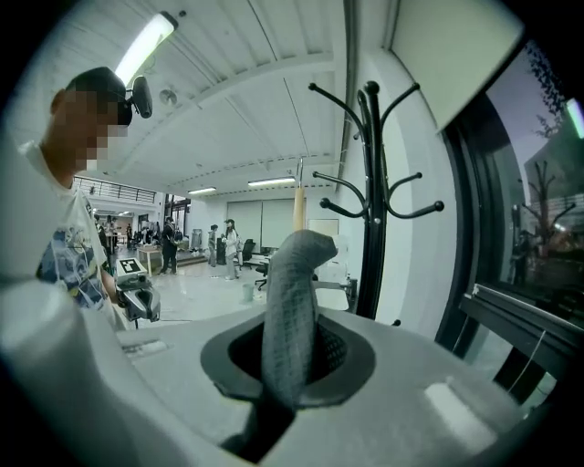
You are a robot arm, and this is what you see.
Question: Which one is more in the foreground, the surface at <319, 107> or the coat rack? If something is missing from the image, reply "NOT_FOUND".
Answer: the coat rack

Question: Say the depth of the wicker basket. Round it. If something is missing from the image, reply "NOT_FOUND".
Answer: NOT_FOUND

